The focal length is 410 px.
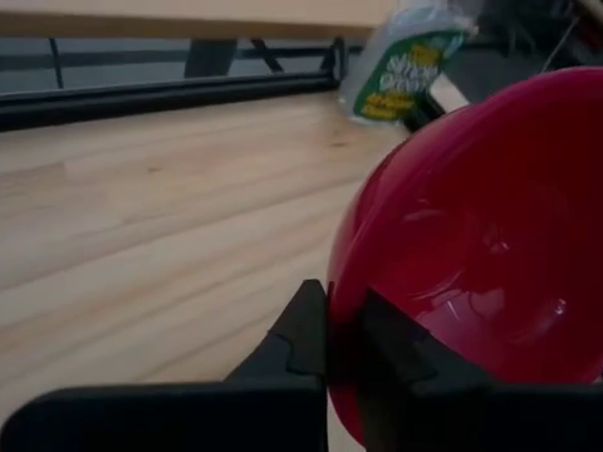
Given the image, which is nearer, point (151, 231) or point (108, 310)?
point (108, 310)

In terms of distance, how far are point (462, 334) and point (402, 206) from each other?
0.276ft

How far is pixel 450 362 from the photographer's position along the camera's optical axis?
0.208ft

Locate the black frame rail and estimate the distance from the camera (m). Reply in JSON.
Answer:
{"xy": [118, 102], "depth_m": 0.368}

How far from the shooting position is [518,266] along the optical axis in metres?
0.146

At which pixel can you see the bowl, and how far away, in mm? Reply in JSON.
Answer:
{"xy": [484, 251], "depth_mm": 145}

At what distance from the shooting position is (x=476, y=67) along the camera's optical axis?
2.649 metres

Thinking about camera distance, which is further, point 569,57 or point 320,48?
point 569,57

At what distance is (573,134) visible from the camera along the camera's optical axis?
0.382ft

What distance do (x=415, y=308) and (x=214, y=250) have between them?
232mm

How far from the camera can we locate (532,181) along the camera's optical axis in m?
0.132

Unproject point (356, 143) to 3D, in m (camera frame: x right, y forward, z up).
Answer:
(0.067, 0.496, 0.100)

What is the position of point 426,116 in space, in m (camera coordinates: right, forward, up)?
(0.174, 0.563, 0.153)

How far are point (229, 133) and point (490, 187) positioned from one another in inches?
12.99

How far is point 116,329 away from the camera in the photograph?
0.281 meters

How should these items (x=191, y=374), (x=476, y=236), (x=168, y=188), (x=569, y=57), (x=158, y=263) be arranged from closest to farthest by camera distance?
1. (x=476, y=236)
2. (x=191, y=374)
3. (x=158, y=263)
4. (x=168, y=188)
5. (x=569, y=57)

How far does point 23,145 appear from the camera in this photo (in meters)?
0.327

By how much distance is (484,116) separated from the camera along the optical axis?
0.279 feet

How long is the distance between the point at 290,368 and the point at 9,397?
0.849 ft
